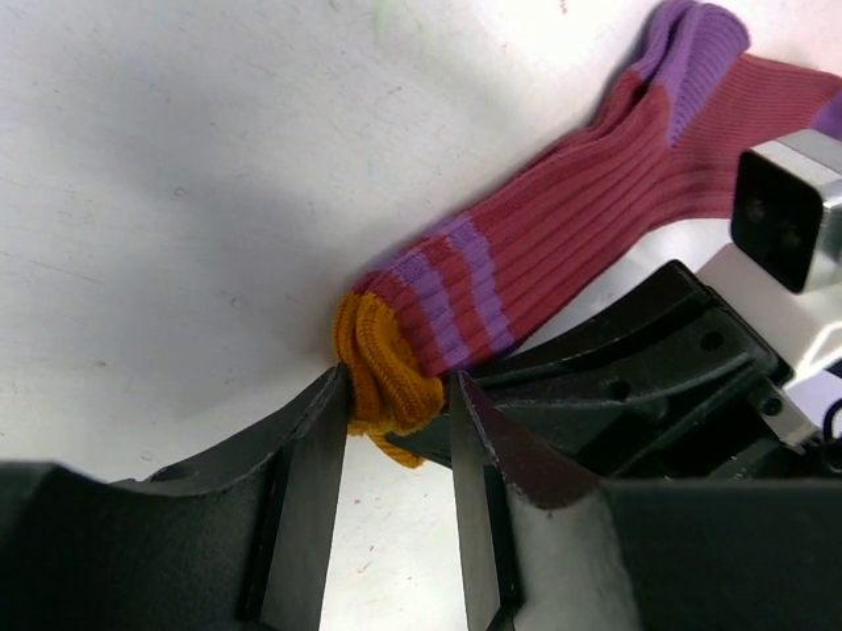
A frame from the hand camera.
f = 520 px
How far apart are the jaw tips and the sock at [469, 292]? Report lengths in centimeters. Distance is 4.4 cm.
